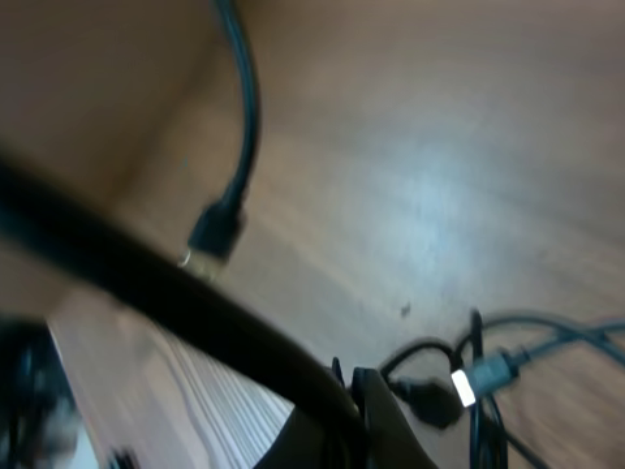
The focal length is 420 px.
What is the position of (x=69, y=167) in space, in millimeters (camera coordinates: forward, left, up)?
(763, 416, 116)

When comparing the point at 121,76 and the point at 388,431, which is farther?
the point at 121,76

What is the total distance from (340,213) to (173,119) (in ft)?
1.548

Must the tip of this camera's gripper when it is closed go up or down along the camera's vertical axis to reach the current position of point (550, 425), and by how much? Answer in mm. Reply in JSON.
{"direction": "down", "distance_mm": 102}

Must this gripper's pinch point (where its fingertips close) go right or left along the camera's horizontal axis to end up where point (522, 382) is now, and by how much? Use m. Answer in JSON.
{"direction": "right", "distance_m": 0.151}

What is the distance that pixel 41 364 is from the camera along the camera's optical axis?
2138mm

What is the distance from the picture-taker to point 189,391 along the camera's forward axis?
53.7 cm

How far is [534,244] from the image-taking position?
13.06 inches

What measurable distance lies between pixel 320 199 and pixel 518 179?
22.3cm

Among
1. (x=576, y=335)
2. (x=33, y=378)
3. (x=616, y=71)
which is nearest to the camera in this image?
(x=576, y=335)

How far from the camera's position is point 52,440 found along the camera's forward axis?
2172 mm

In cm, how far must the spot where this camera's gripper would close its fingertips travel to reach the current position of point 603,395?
27.3

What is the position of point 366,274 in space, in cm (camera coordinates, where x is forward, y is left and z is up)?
(42.7, -5.6, -4.0)

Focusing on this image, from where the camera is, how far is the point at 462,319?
1.150 ft

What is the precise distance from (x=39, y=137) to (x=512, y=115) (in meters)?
0.713

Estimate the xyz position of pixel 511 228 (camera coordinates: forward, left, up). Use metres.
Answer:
(0.348, -0.171, 0.005)

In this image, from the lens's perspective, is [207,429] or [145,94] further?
[145,94]

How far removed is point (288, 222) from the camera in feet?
1.714

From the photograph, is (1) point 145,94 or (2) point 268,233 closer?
(2) point 268,233

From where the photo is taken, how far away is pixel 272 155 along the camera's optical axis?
0.585m

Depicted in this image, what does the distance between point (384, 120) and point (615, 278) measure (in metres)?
0.285

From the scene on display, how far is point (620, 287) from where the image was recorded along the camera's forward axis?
284 millimetres

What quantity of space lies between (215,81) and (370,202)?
0.441 metres

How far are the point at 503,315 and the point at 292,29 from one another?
53.6 centimetres

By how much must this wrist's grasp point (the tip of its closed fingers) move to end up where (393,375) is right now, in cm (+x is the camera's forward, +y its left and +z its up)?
(27.9, -6.5, -9.2)

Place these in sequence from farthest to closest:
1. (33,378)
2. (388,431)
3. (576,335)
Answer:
(33,378), (576,335), (388,431)

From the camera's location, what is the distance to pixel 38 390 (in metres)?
2.158
